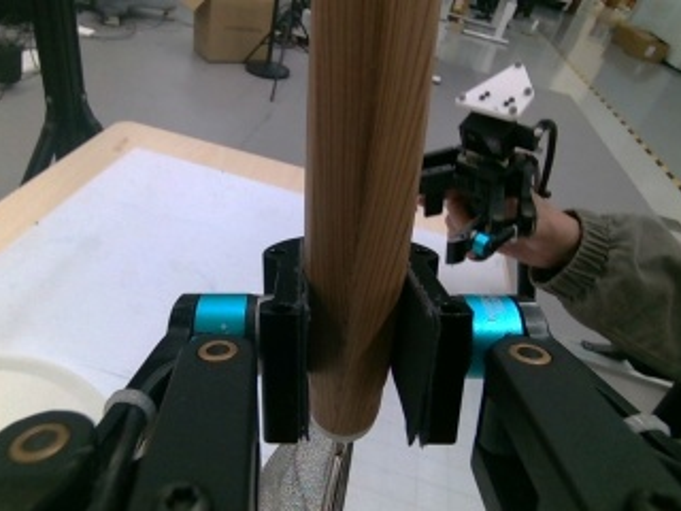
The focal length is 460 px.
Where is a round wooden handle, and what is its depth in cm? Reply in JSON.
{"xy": [373, 37], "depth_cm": 6.7}
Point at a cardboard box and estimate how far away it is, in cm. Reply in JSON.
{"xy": [230, 24], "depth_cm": 271.7}
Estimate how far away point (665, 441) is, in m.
0.060
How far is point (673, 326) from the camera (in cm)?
42.5
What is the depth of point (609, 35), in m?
5.546
